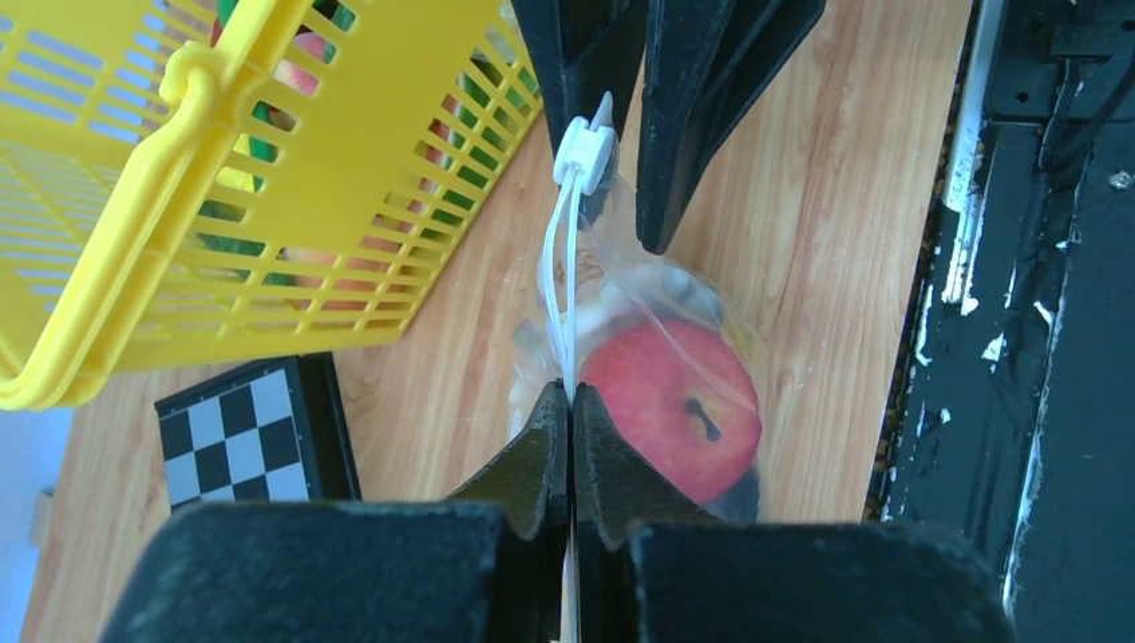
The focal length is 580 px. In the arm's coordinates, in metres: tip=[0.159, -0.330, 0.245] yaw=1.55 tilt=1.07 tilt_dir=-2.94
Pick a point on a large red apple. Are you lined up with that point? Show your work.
Large red apple: pixel (687, 422)
Going straight down, the gripper lands at: (635, 398)
Offset right in the picture ≈ 0.016 m
Offset up in the picture ≈ -0.009 m
Picture right, in the arm's axes = (cos(yaw), sin(yaw)) = (cos(1.55), sin(1.55)) = (0.021, 1.000)
Picture up, in the arm's axes = (-sin(yaw), cos(yaw)) = (-1.000, 0.021)
Move = offset right × picture right + offset up × picture up = 0.016 × (0.021, 1.000) + (-0.009) × (-1.000, 0.021) = (0.009, 0.016) m
New position = tip + move = (0.159, -0.330) + (0.009, 0.016) = (0.168, -0.314) m
Distance to move = √(0.009² + 0.016²) = 0.018 m
Lined up (within 0.02 m)? 0.018 < 0.02, so yes
